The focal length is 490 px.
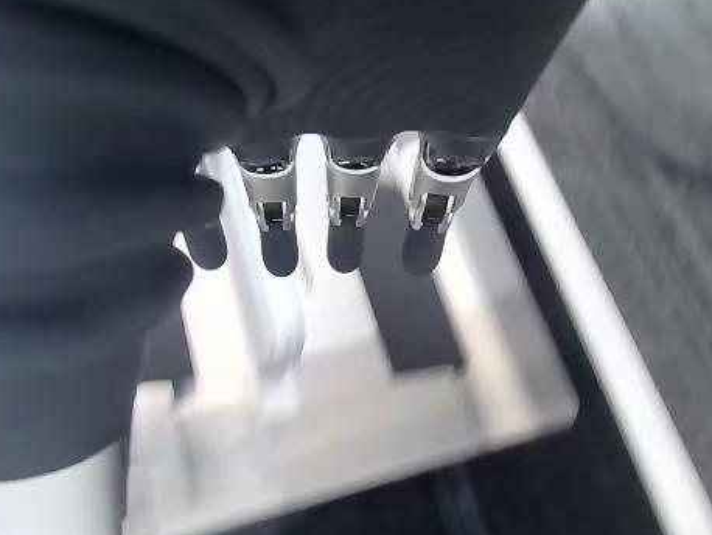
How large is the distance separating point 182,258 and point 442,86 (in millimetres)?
50

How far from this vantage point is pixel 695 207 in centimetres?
51.7

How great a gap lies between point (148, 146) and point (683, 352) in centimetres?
57.7

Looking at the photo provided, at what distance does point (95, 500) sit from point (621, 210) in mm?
587

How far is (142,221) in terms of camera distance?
2.43 inches

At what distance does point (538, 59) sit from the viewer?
88mm

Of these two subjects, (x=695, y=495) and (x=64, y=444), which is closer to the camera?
(x=64, y=444)

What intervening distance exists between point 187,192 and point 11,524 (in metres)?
0.06

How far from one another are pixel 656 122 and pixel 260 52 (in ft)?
1.91

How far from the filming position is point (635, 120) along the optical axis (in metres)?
0.56

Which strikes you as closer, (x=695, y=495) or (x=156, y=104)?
(x=156, y=104)

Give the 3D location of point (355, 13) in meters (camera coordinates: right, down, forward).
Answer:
(0.000, -0.032, 0.066)

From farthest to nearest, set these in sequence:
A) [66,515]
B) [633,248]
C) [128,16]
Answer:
[633,248] > [66,515] > [128,16]

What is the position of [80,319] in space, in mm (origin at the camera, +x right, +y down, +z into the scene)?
(-35, 6, 58)

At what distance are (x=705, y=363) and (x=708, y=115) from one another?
0.23 metres

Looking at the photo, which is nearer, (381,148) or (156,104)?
(156,104)

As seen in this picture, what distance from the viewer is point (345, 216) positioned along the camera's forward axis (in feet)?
0.54

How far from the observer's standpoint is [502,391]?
0.31m

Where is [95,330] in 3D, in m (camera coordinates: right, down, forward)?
(-0.034, 0.008, 0.060)

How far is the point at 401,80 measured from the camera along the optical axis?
3.16 inches

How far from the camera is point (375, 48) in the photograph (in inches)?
2.89

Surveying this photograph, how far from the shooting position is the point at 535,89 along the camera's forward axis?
62.6 centimetres

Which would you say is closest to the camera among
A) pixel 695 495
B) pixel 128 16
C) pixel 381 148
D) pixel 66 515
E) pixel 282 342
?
pixel 128 16
